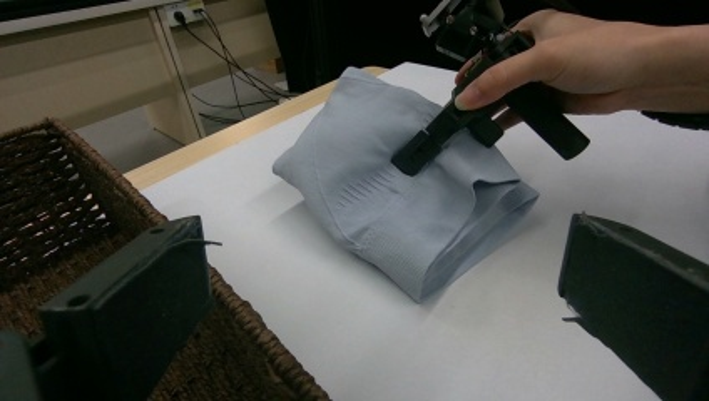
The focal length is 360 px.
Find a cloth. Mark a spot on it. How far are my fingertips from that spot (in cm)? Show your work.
Where the fingertips would meet: at (385, 224), depth ≈ 11.4 cm
Cloth: at (377, 201), depth ≈ 30.9 cm
Forward = object depth − fingertip depth = 30.9 − 11.4 = 19.5 cm
Right of the fingertips ≈ 0.9 cm
Down from the fingertips ≈ -0.7 cm
Distance = √(forward² + right² + down²) = √(19.5² + 0.9² + (-0.7)²) = 19.5 cm
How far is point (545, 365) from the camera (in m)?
0.236
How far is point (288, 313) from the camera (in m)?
0.276
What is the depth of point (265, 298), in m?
0.288
